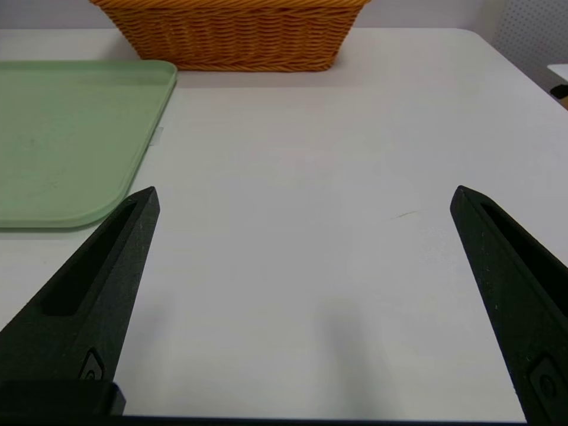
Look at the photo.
need distance the surface at column 484, row 106 to the surface at column 426, row 197 Answer: about 18.3cm
Range to the surface at column 355, row 97? Answer: about 40.4cm
Give me the range from the camera to the surface at column 209, row 400. Answer: about 16.7cm
How far is the surface at column 484, row 106 from where the picture was taken? Answer: about 39.4cm
Report the depth value at the surface at column 471, row 84. Answer: about 43.7cm
What's the depth to the surface at column 34, row 105? Answer: about 37.0cm
What distance is the surface at column 426, row 197 from the camera at? Answer: about 27.6cm
